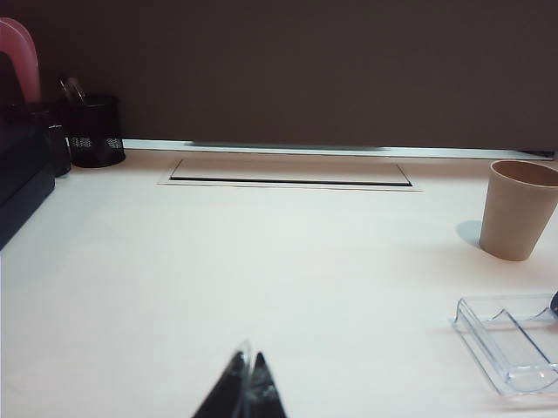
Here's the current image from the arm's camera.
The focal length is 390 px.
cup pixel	column 519, row 209
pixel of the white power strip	No white power strip in this image.
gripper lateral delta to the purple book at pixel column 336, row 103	Not in view.
